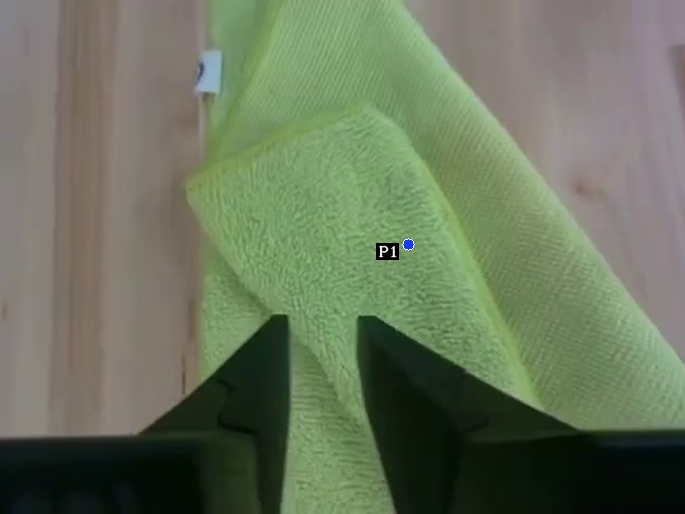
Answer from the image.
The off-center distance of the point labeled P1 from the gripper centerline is 33 mm to the right.
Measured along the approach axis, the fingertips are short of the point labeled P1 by 67 mm.
